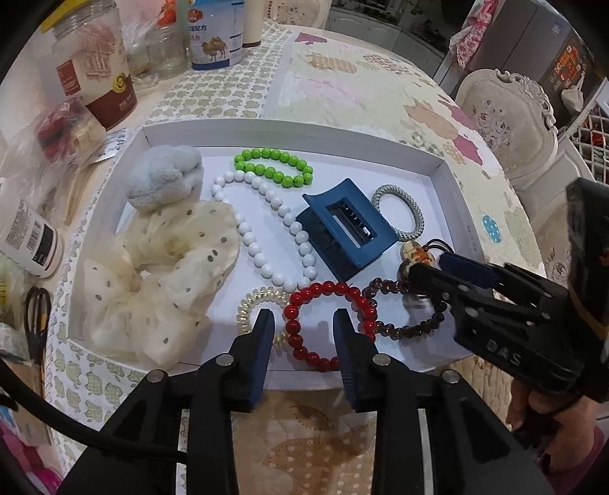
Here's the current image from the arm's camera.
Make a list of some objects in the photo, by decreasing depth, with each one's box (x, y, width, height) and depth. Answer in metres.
- white shallow box: [68, 119, 415, 271]; 0.227 m
- gray braided hair tie: [371, 185, 53, 57]; 0.215 m
- green bead bracelet: [234, 148, 79, 40]; 0.195 m
- dark brown bead bracelet: [362, 278, 85, 62]; 0.175 m
- white bead bracelet: [211, 170, 106, 124]; 0.169 m
- red bead bracelet: [284, 281, 93, 91]; 0.162 m
- light blue fluffy scrunchie: [126, 145, 77, 67]; 0.118 m
- cream polka dot scrunchie: [84, 200, 155, 169]; 0.115 m

